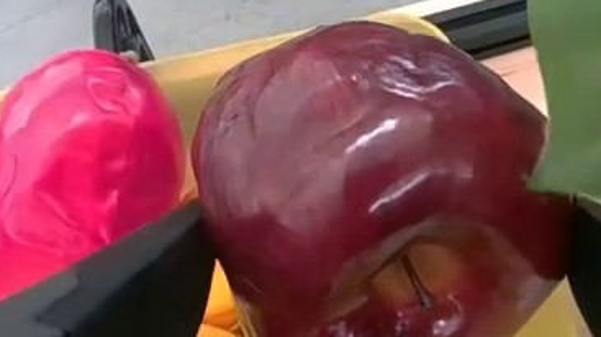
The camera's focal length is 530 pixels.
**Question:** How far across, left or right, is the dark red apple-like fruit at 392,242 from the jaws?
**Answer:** Left: 0.3 centimeters

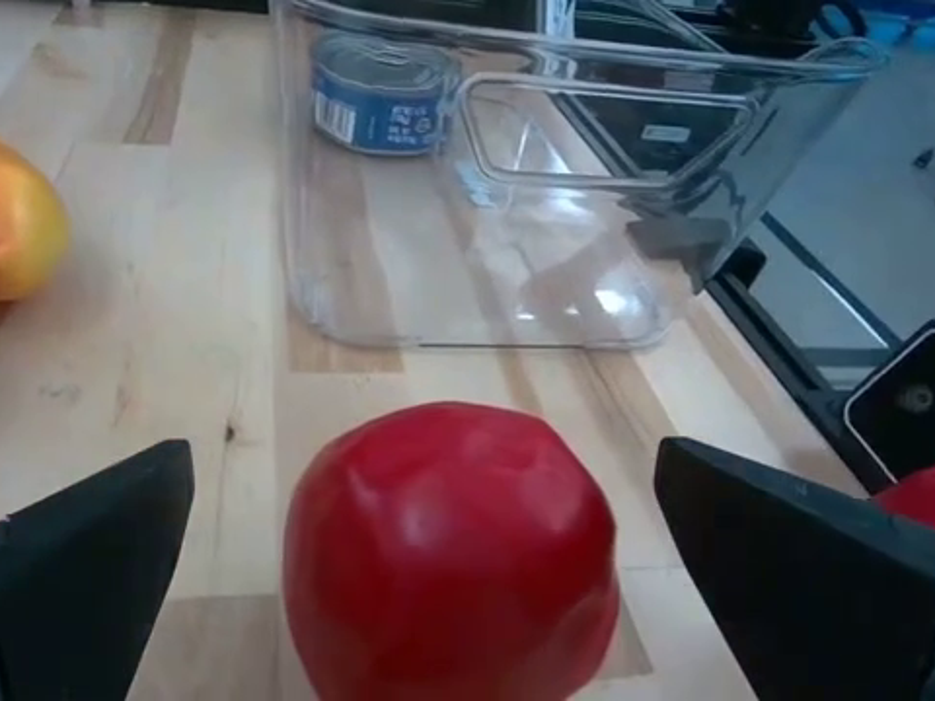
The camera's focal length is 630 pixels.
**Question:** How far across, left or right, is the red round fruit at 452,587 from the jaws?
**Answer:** Right: 0.2 centimeters

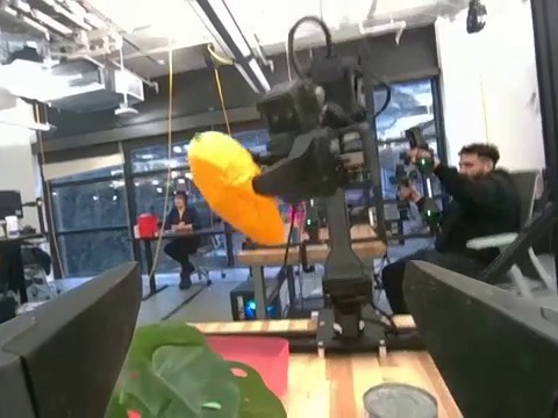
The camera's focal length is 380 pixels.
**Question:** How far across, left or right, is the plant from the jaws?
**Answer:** Left: 4.6 centimeters

